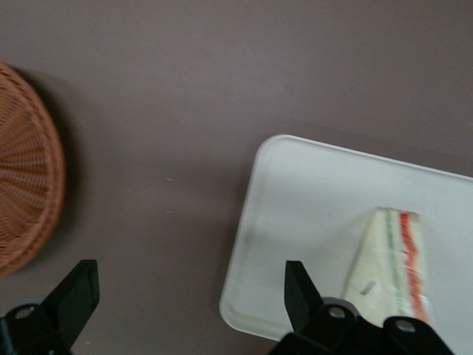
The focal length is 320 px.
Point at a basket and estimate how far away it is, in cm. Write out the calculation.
Location: (8, 158)
Edges: (9, 68), (9, 273)
Span in pixels = 273 - 68 = 205 px
True span: about 24.6 cm
Depth = focal length * true span / span in pixels = 320 * 24.6 / 205 = 38.4 cm
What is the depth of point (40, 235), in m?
0.379
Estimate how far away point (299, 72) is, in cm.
38.0
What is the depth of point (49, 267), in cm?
44.5
